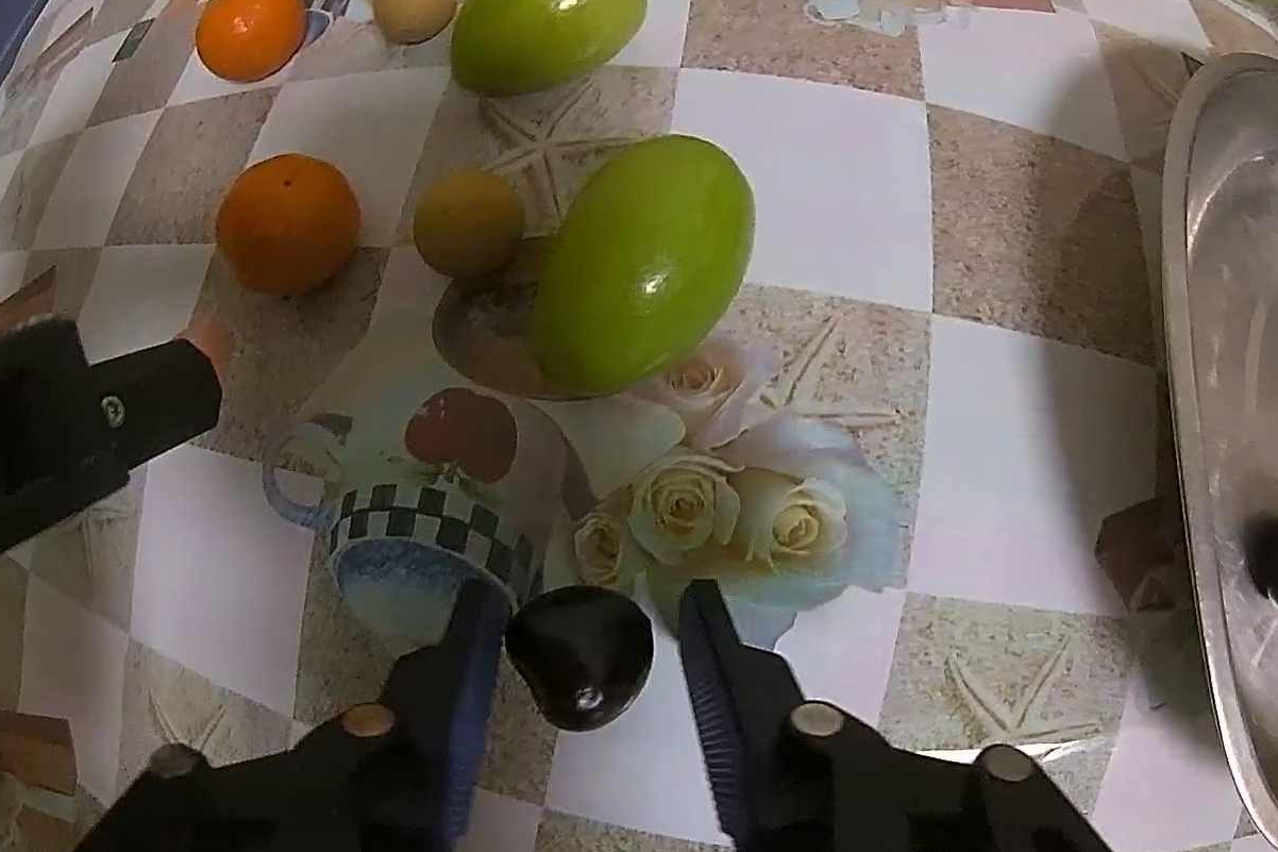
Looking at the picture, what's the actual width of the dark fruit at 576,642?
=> 2.5 cm.
